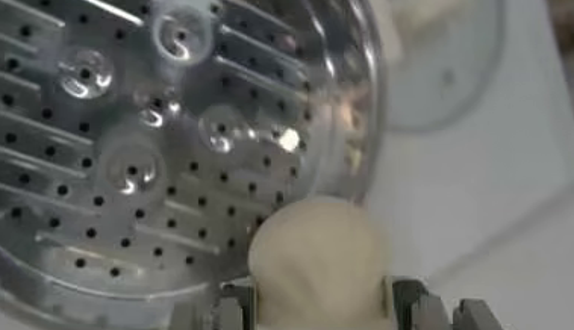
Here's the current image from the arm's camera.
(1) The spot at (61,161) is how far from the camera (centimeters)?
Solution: 34.8
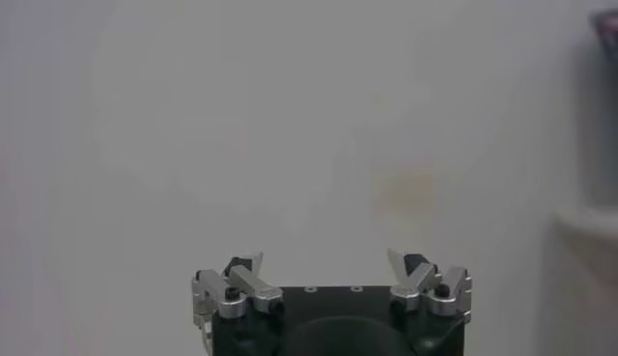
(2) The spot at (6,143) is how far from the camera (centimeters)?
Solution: 48.2
